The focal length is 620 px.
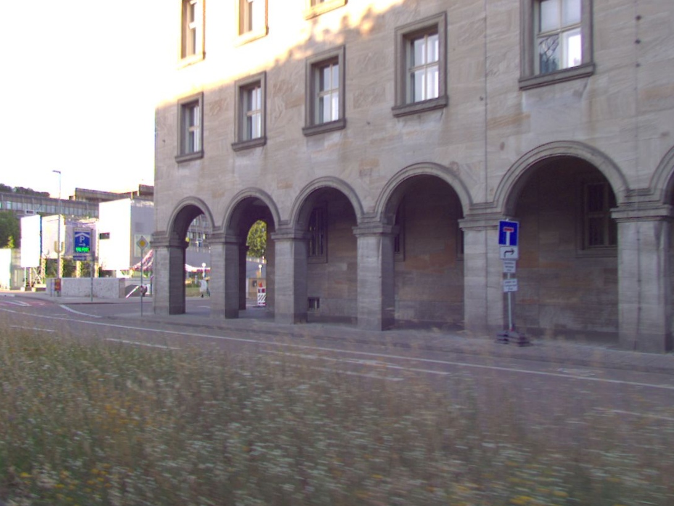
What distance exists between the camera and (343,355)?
14.5 meters

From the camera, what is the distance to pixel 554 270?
1881 cm

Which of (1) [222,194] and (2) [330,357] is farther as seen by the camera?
(1) [222,194]

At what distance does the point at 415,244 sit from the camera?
21.8 m

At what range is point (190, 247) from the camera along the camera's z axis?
2670cm

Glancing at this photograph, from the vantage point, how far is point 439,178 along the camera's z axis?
58.3 ft

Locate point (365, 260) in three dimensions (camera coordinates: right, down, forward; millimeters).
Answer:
(849, 226, 18853)

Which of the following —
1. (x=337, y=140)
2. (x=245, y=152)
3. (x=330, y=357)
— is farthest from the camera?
(x=245, y=152)

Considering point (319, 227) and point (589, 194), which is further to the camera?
point (319, 227)

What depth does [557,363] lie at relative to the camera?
1341 cm

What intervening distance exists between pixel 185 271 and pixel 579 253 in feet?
52.3

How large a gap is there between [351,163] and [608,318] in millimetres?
8546

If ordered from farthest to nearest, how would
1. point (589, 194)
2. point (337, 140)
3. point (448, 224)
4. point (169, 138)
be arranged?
point (169, 138), point (448, 224), point (337, 140), point (589, 194)

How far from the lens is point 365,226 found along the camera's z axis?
18858mm

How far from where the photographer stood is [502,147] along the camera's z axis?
16.2 m

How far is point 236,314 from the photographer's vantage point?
2334 cm

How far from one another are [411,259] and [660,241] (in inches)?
360

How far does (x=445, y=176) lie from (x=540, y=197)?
371 cm

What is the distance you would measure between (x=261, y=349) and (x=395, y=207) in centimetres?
632

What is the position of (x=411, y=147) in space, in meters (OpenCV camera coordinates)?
(2.13, -2.93, 17.92)

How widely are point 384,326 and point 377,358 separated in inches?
191

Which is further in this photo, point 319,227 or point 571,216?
point 319,227

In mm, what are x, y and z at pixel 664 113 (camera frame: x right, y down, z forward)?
(7057, -2932, 13901)
